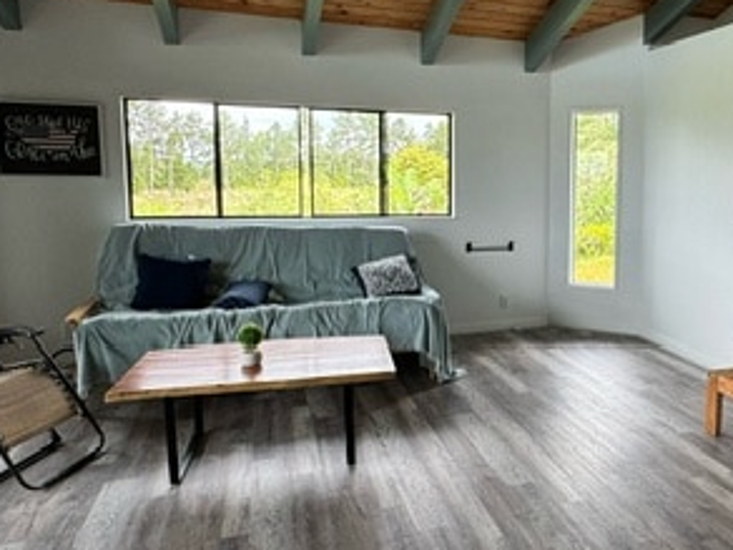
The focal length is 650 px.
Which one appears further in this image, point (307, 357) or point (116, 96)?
point (116, 96)

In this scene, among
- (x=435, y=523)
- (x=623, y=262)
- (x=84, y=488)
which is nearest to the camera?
(x=435, y=523)

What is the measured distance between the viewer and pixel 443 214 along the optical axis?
5672mm

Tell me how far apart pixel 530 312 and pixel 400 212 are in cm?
151

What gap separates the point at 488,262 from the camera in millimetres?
5723

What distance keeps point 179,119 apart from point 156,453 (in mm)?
2737

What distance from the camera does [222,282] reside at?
5.18 m

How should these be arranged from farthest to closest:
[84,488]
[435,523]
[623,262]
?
[623,262]
[84,488]
[435,523]

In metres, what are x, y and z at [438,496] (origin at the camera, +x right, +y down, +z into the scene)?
(0.35, 0.95, 2.86)

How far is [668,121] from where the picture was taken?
14.9 ft

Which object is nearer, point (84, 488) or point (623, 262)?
point (84, 488)

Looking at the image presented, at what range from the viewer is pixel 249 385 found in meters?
3.21

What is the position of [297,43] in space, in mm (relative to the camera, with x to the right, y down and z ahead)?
(-460, -1845, 5360)

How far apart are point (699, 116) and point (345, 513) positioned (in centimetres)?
348

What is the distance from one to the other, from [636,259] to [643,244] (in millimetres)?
163

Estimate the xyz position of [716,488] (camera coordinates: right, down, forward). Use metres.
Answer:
(1.56, 0.96, 2.62)

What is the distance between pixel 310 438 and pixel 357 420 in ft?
1.00

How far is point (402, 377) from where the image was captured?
4.62m

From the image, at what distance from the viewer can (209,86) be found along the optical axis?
534 centimetres

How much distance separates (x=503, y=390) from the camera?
4150 mm

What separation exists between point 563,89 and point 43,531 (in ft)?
15.4

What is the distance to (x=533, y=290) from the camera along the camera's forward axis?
19.1 ft
